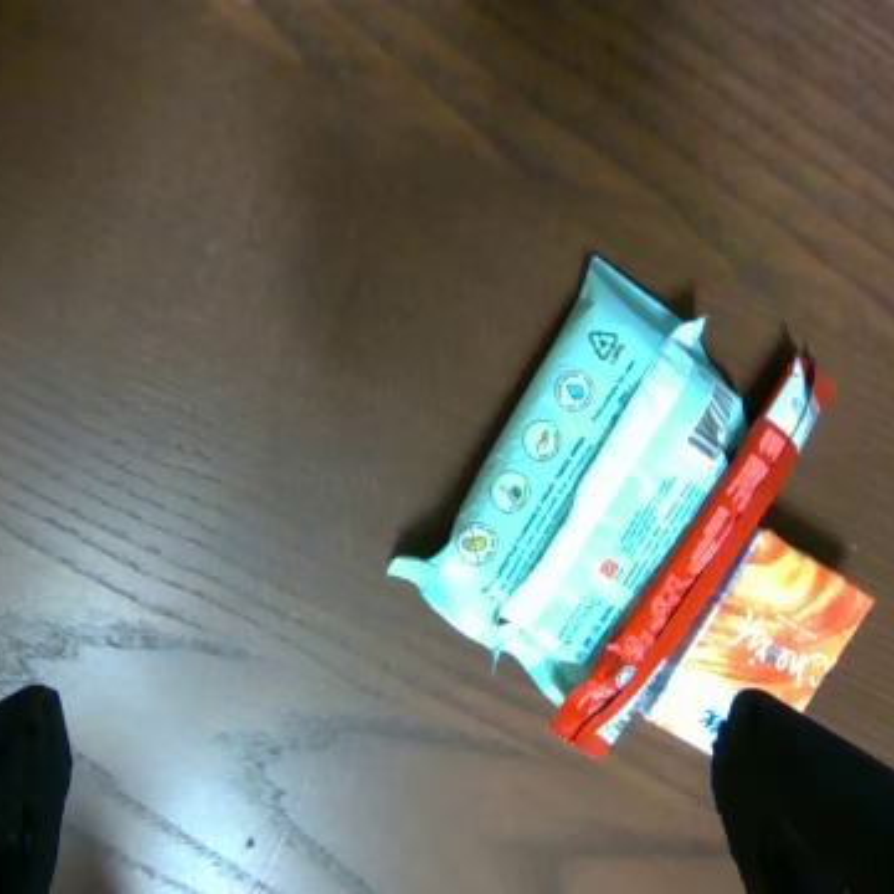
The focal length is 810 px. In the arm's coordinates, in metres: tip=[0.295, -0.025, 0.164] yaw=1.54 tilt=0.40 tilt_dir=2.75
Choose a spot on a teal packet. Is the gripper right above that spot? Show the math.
Teal packet: pixel (624, 425)
Spot straight below the gripper: (305, 506)
Gap right in the picture ≈ 0.098 m
Gap up in the picture ≈ 0.028 m
Picture right, in the arm's axes = (cos(yaw), sin(yaw)) = (cos(1.54), sin(1.54)) = (0.031, 1.000)
Picture up, in the arm's axes = (-sin(yaw), cos(yaw)) = (-1.000, 0.031)
Move = gap right × picture right + gap up × picture up = 0.098 × (0.031, 1.000) + 0.028 × (-1.000, 0.031) = (-0.025, 0.099) m
Goal = tip + move = (0.295, -0.025) + (-0.025, 0.099) = (0.270, 0.074) m
Length of the move = √((-0.025)² + 0.099²) = 0.102 m
Lined up (within 0.02 m)? 0.102 ≥ 0.02, so no
